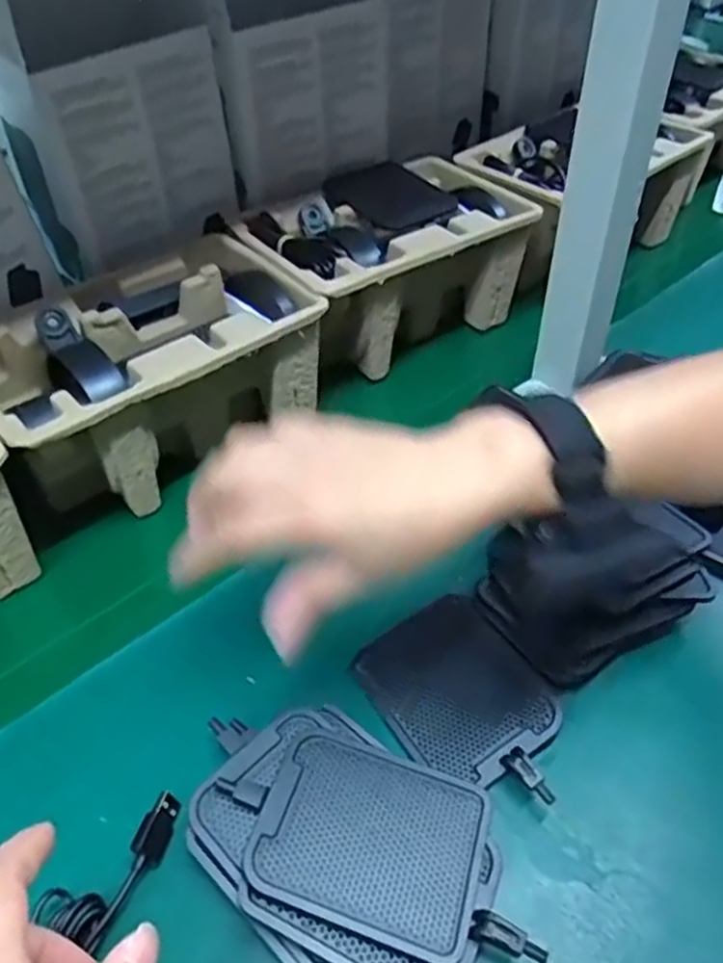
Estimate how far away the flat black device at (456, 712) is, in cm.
39.1
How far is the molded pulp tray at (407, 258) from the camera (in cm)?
62.8
